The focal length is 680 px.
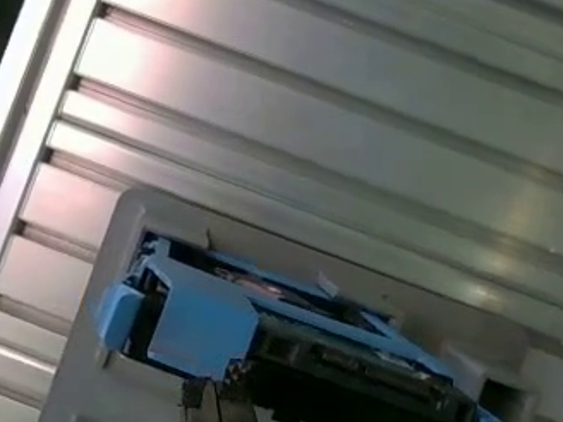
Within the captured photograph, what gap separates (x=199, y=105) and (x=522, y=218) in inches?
6.81

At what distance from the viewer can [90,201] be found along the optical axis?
13.24 inches

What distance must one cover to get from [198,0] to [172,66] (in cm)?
3.6

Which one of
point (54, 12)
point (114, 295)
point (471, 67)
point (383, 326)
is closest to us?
point (114, 295)

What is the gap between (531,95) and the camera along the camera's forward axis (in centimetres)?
36.2

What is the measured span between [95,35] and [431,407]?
23.4 centimetres

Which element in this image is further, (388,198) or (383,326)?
(388,198)

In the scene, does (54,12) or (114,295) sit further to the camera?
(54,12)

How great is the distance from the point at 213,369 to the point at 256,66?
192 millimetres

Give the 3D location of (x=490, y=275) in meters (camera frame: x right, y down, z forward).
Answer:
(0.104, 0.031, 0.367)

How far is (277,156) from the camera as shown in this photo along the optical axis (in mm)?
347

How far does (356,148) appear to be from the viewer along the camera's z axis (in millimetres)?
352

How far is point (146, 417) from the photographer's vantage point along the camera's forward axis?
0.34m

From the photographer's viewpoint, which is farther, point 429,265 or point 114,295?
point 429,265

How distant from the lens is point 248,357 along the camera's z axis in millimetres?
195

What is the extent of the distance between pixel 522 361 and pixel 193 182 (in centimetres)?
18.7

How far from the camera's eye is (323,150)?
1.148 feet

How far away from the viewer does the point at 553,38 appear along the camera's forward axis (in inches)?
14.20

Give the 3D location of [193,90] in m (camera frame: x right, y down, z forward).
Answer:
(-0.045, -0.061, 0.339)

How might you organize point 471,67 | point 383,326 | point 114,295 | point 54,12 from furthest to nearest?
1. point 471,67
2. point 54,12
3. point 383,326
4. point 114,295

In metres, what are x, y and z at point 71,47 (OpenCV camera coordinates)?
(-0.106, -0.083, 0.329)

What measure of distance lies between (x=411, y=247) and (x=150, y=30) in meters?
0.17

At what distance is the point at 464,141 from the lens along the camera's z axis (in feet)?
1.18
